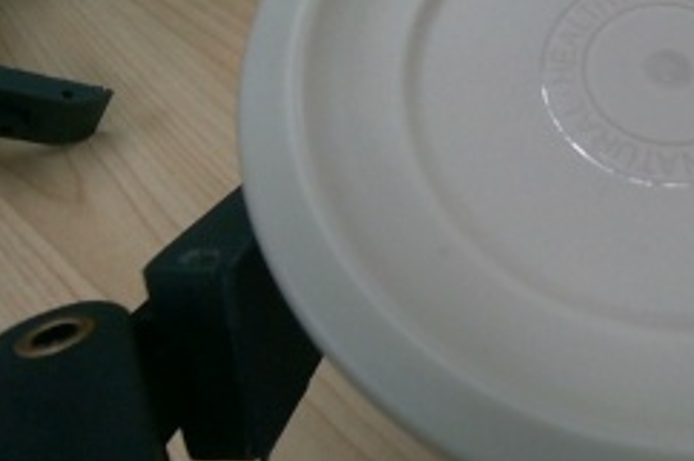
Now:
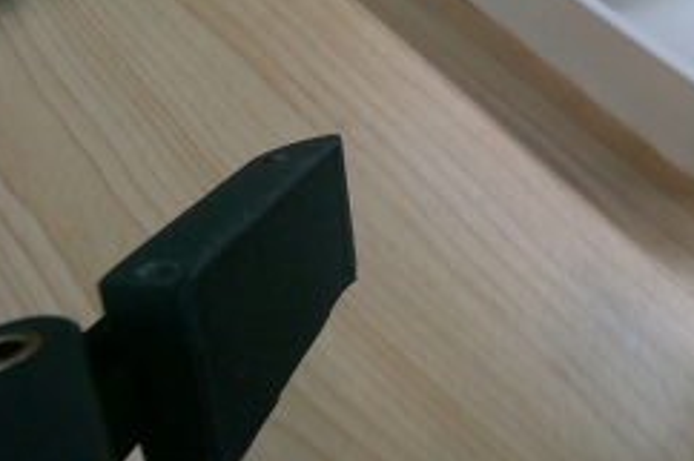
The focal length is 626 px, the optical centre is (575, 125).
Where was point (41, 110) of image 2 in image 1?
hidden
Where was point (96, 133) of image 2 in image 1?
hidden
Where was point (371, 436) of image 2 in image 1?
out of view
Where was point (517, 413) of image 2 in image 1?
out of view
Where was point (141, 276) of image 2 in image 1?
on the gripper
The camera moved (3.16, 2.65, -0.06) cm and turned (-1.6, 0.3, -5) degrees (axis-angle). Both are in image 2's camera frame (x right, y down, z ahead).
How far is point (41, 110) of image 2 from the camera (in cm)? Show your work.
In image 1: hidden, so can't triangulate
Depth by eye: about 18.0 cm
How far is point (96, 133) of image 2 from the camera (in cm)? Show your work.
In image 1: hidden, so can't triangulate
Depth by eye: about 17.6 cm
